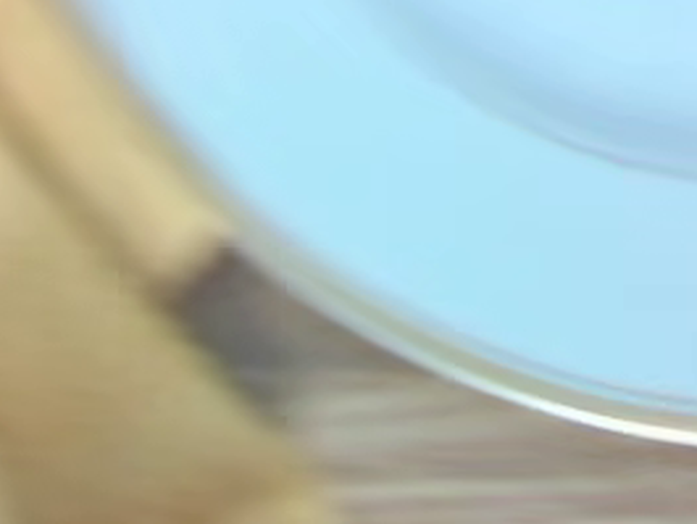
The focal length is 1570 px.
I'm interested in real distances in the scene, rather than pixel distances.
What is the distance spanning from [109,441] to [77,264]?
1.12 inches

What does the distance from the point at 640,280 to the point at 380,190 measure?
4.6 centimetres

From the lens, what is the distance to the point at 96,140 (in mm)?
254

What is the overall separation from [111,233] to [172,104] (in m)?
0.023

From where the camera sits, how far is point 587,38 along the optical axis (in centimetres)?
27.7

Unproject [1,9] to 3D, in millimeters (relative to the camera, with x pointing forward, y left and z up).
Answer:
(256, 56, 40)

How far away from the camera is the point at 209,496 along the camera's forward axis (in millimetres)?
243

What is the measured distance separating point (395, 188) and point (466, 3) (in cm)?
3.6

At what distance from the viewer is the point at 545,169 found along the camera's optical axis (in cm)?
26.9

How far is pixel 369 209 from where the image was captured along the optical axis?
26.2 centimetres

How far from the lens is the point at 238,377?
26.8 centimetres

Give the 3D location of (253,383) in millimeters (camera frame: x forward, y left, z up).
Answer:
(268, 16, -21)

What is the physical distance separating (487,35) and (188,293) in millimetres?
68

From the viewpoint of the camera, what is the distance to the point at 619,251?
0.268 metres

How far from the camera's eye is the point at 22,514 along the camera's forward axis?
0.238 meters

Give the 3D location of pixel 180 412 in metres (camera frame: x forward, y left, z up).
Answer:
(0.247, 0.027, -0.024)

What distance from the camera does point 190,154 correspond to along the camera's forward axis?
0.838 feet

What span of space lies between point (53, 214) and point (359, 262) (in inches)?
1.97
